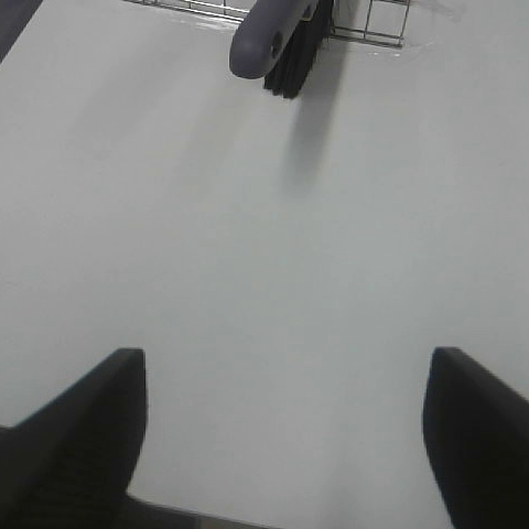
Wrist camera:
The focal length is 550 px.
Query: Determine how far the end effector tips are from the brush at [280, 35]. Report lengths in centimetres. Tell me briefly.
Result: Approximately 28.0 cm.
